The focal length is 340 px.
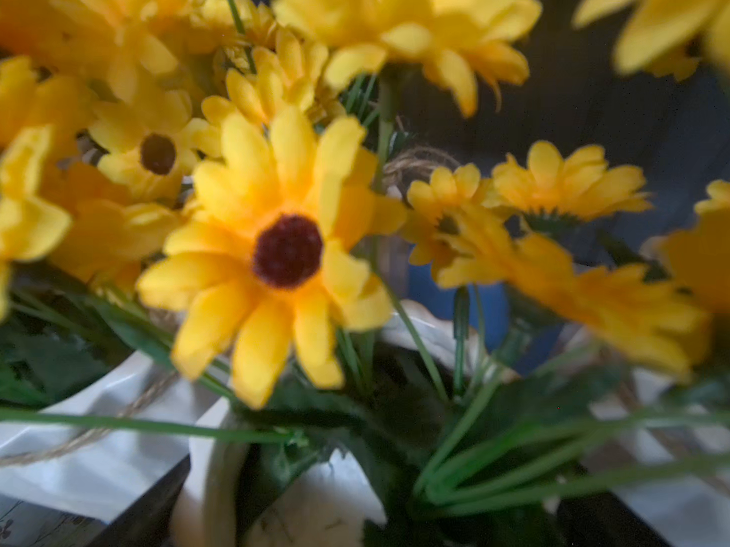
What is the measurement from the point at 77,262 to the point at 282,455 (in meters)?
0.062

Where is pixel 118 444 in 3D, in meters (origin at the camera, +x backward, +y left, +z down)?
(-0.099, 0.070, 0.045)

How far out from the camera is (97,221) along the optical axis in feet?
0.259

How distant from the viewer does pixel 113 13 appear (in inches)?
3.93

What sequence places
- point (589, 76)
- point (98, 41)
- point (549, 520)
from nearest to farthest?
point (549, 520)
point (98, 41)
point (589, 76)

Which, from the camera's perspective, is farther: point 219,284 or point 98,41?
point 98,41

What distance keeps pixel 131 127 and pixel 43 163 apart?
3.8cm

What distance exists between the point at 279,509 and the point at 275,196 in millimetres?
70

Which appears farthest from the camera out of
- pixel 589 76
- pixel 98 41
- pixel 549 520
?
pixel 589 76

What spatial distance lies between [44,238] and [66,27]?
0.059 m

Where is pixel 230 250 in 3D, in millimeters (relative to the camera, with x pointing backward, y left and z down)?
(-75, 29, -5)

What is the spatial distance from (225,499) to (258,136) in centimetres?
7.5

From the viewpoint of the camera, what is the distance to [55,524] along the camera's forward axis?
275 mm

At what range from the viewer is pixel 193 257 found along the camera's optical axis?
7.2cm

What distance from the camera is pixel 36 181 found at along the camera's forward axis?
7.1 cm

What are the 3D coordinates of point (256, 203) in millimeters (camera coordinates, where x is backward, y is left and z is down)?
(-76, 24, -14)

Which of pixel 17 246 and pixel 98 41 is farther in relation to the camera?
pixel 98 41

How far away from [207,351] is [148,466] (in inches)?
2.66

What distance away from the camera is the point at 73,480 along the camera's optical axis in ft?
0.343

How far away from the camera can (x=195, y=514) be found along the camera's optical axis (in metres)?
0.070

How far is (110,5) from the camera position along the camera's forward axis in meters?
0.099

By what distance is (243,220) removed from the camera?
0.251ft

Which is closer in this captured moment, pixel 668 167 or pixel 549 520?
pixel 549 520
